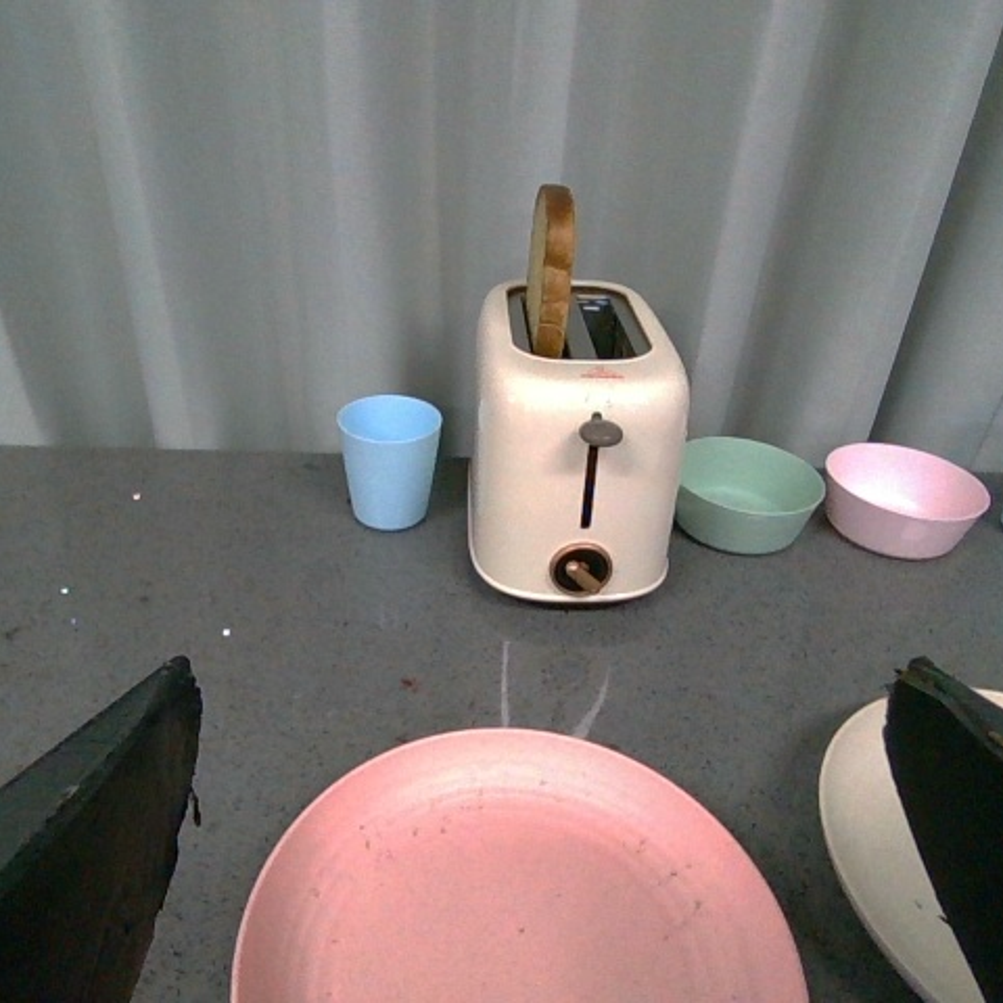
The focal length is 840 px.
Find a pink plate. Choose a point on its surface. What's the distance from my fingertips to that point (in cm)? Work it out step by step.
Where the fingertips would meet: at (538, 689), depth ≈ 10.2 cm
Pink plate: at (496, 866), depth ≈ 39.8 cm
Forward = object depth - fingertip depth = 39.8 - 10.2 = 29.6 cm
Right of the fingertips ≈ 0.6 cm
Down from the fingertips ≈ 14.7 cm
Straight-line distance = √(forward² + right² + down²) = √(29.6² + 0.6² + 14.7²) = 33.1 cm
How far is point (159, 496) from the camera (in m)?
0.68
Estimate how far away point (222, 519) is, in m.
0.65
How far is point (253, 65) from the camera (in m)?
0.60
